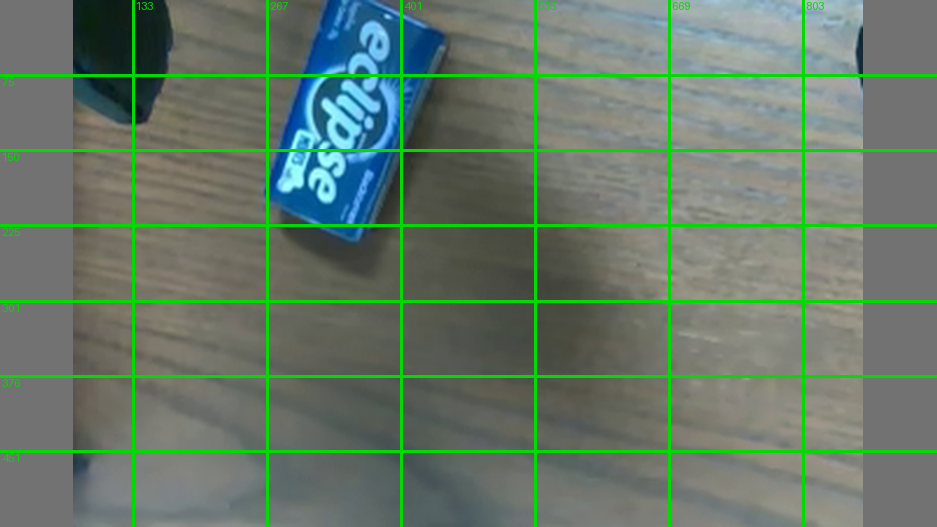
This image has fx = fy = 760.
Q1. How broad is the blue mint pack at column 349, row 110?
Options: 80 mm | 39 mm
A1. 39 mm

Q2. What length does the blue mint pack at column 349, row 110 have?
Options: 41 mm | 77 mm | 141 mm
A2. 77 mm

